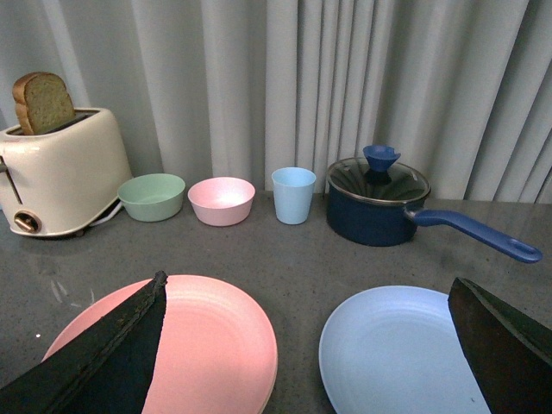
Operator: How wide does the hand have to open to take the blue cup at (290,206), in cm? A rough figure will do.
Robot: 6 cm
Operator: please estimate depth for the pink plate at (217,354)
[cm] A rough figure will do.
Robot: 36 cm
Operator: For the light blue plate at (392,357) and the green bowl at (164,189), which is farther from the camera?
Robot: The green bowl
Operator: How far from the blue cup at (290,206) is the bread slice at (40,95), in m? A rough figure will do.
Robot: 0.42 m
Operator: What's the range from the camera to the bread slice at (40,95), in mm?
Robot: 520 mm
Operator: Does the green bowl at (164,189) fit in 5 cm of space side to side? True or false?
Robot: False
